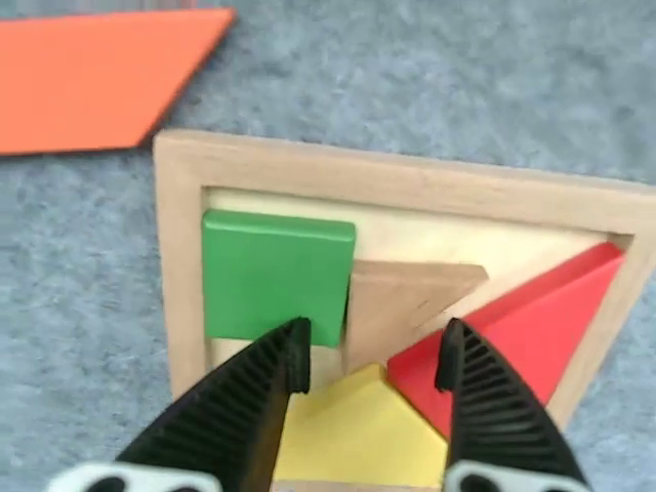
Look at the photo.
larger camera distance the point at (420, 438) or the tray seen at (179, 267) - the point at (420, 438)
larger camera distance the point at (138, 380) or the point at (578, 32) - the point at (138, 380)
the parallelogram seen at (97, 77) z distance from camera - 92 millimeters
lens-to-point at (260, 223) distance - 108 millimeters
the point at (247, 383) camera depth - 97 millimeters
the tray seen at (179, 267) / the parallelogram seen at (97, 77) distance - 45 millimeters
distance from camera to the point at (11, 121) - 95 millimeters
